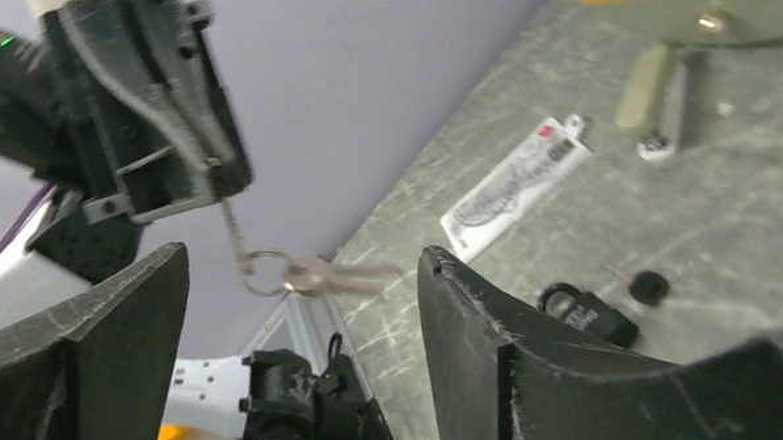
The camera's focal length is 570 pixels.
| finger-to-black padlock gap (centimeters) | 39 |
